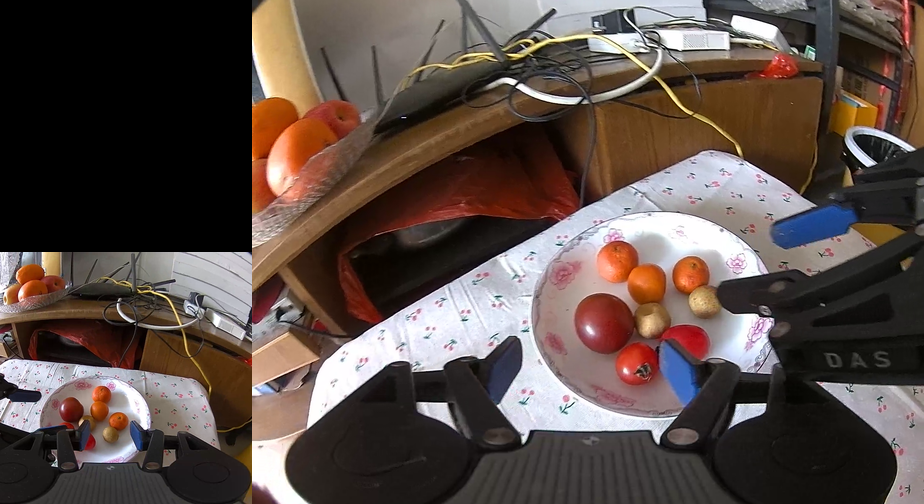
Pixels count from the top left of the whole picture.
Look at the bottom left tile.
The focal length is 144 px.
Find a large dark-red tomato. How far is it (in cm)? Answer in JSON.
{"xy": [71, 409], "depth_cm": 21.7}
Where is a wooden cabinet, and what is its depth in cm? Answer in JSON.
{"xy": [178, 360], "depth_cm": 29.9}
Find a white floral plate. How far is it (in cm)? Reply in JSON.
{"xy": [131, 390], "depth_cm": 25.5}
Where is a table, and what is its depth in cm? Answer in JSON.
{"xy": [178, 399], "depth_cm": 27.6}
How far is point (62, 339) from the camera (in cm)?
43.4
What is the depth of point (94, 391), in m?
0.26
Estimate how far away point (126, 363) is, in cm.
44.0
